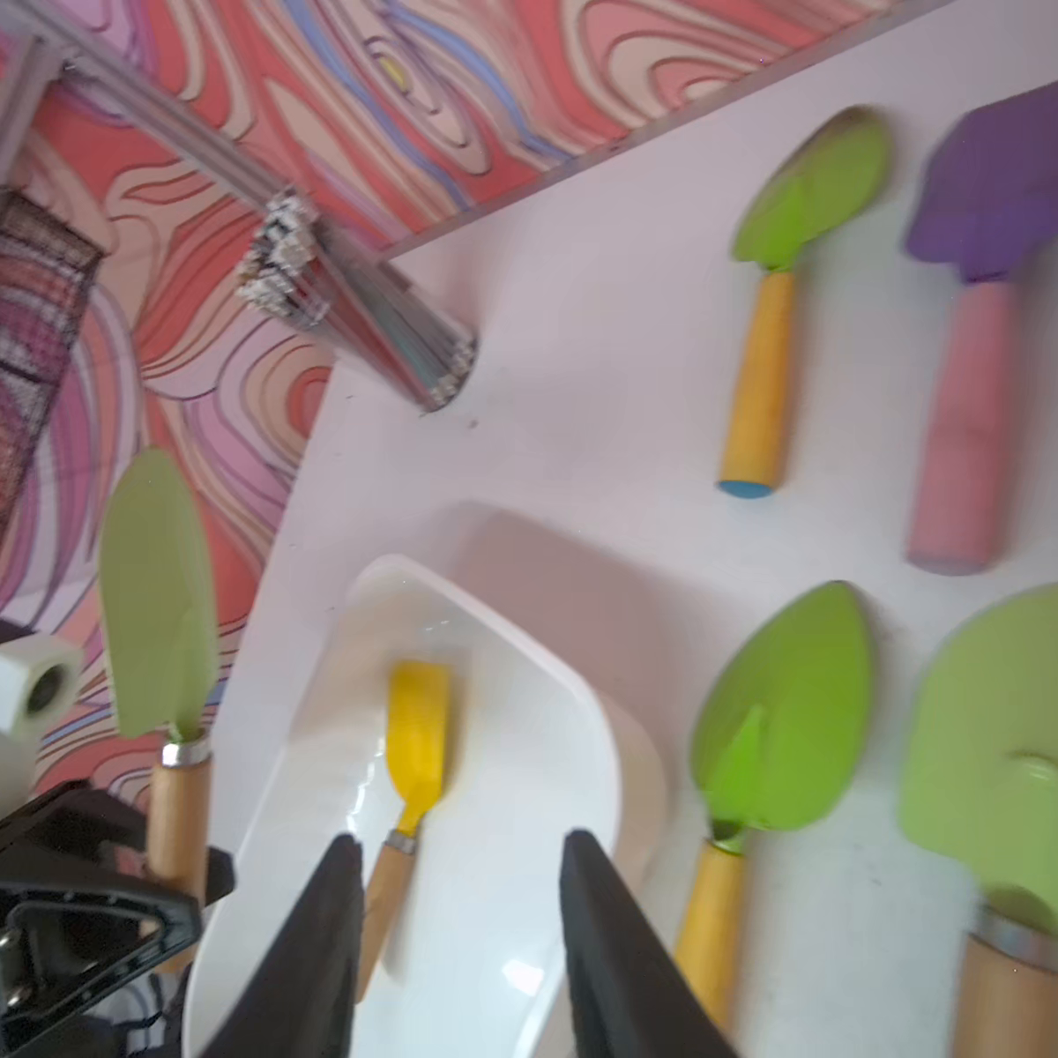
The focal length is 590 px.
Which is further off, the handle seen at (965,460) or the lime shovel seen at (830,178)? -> The lime shovel
